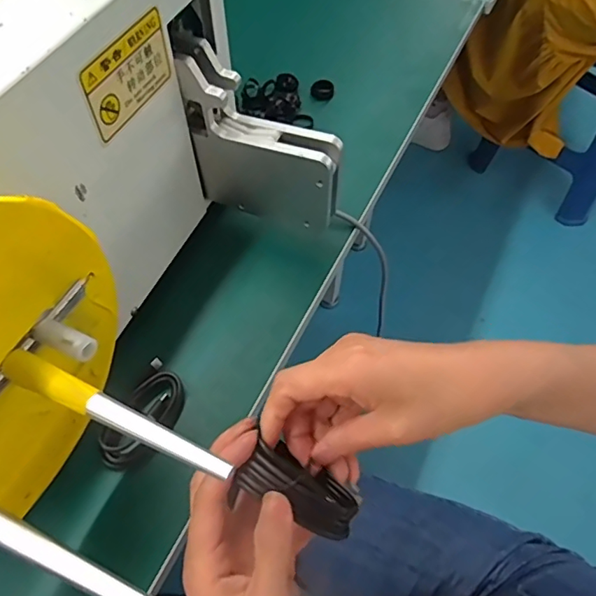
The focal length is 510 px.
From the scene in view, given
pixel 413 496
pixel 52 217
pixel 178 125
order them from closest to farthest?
pixel 52 217 < pixel 178 125 < pixel 413 496

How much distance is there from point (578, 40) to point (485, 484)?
2.986 ft

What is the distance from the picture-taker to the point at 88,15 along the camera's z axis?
0.274 meters

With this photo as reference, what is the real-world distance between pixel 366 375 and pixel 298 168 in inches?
7.86

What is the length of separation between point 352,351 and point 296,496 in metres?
0.080

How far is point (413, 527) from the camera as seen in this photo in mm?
504

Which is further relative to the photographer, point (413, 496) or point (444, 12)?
point (444, 12)

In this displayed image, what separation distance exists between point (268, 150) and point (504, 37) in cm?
95.9

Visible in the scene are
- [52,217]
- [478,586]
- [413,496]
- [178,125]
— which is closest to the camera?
[52,217]

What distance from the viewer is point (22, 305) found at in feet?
0.780

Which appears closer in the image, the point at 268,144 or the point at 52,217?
the point at 52,217

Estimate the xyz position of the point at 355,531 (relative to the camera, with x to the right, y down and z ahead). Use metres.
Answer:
(0.059, 0.240, 0.528)

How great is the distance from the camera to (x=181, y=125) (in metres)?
0.396

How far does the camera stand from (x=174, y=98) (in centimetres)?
37.8

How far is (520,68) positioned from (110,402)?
47.76 inches

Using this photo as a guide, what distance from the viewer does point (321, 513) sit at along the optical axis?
0.869 feet

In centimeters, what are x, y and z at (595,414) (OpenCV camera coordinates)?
(17.9, 7.0, 30.8)

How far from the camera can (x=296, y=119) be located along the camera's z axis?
0.574 metres

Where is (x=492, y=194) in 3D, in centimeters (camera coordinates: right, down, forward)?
(59.1, -31.5, 155.7)

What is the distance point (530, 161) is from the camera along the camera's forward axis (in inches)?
54.10

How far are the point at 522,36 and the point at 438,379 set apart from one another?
1.093 meters

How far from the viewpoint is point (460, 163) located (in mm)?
1513

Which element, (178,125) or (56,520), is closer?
(56,520)
